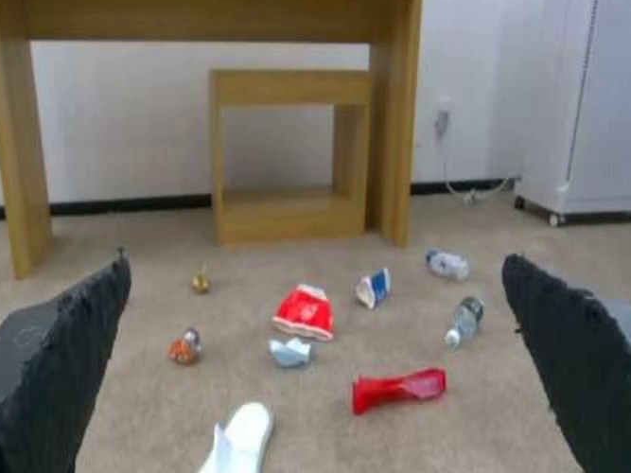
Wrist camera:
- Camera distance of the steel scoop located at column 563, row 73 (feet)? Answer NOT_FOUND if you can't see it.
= NOT_FOUND
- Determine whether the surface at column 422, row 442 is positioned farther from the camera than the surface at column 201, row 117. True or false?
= false
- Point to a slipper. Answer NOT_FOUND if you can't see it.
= column 232, row 466
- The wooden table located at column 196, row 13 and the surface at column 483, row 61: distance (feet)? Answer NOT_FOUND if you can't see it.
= 4.8
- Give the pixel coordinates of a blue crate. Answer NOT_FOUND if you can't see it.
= NOT_FOUND
